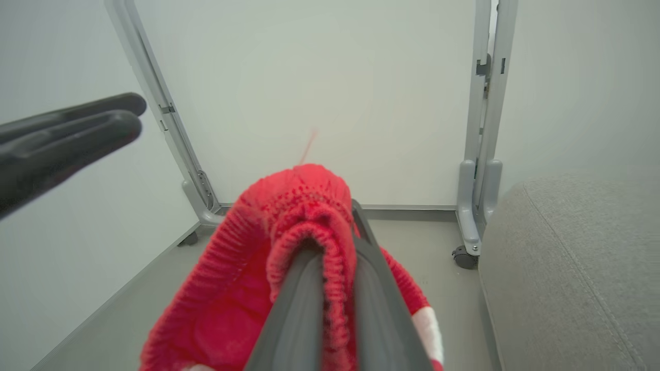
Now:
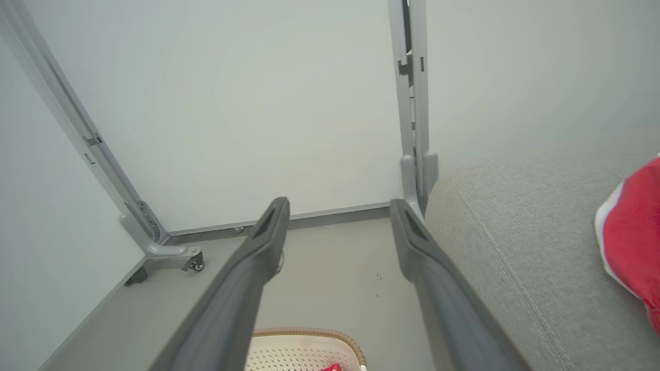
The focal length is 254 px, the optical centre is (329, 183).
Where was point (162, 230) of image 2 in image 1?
[215, 200]
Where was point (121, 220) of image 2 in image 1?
[183, 186]
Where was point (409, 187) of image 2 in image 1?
[464, 194]
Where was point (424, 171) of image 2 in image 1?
[484, 179]
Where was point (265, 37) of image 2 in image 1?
[342, 25]
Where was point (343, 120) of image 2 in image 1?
[407, 116]
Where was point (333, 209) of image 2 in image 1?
[380, 205]
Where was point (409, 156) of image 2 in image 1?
[471, 162]
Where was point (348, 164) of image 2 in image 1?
[404, 162]
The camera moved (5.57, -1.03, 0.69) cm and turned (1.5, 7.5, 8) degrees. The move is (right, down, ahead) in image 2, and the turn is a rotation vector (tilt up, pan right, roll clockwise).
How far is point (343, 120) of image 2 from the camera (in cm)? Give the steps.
In image 1: (407, 116)
Lens distortion: small
Without the rotation = (407, 116) rotated by (-1.5, -7.5, -8) degrees = (362, 117)
Shift in x = 362 − 343 = 19 px
Pixels from centre = 362 − 329 = 33 px
Depth = (focal length × move right − pixels from centre × move ahead) / shift = (254 × 5.57 − 33 × 0.69) / 19 = (1414.78 − 22.77) / 19 = 1392.01 / 19 = 73.3 cm
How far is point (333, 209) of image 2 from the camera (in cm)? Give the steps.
In image 1: (380, 205)
Lens distortion: small
Without the rotation = (380, 205) rotated by (-1.5, -7.5, -8) degrees = (349, 206)
Shift in x = 349 − 333 = 16 px
Pixels from centre = 349 − 329 = 20 px
Depth = (focal length × move right − pixels from centre × move ahead) / shift = (254 × 5.57 − 20 × 0.69) / 16 = (1414.78 − 13.8) / 16 = 1400.98 / 16 = 87.6 cm
